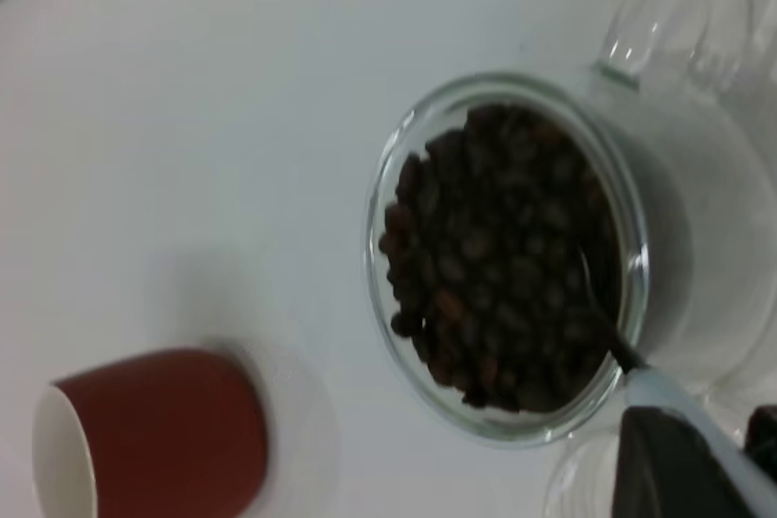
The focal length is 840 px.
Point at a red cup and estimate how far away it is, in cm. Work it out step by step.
Pixel: (151, 442)
Edges: (36, 485), (262, 418)
Size in the image = sqrt((262 - 36)**2 + (485 - 418)**2) = 236 px
Real size ~ 11.0 cm
Depth = focal length * real size / size in the image = 840 * 11.0 / 236 = 39.2 cm
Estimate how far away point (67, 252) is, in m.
0.576
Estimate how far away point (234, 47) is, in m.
0.410
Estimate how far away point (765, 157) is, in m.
0.227
